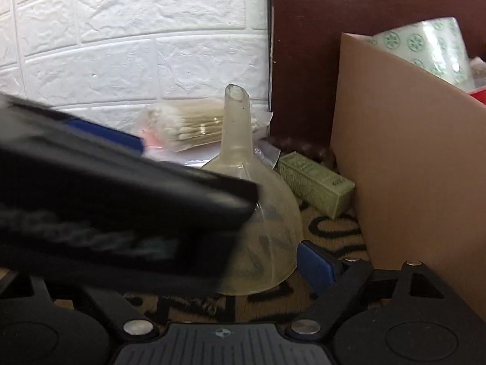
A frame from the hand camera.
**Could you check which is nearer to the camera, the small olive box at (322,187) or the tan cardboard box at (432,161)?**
It's the tan cardboard box.

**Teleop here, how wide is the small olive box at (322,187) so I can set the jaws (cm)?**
Around 3 centimeters, I'd say.

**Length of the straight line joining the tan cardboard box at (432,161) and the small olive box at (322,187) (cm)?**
roughly 10 centimeters

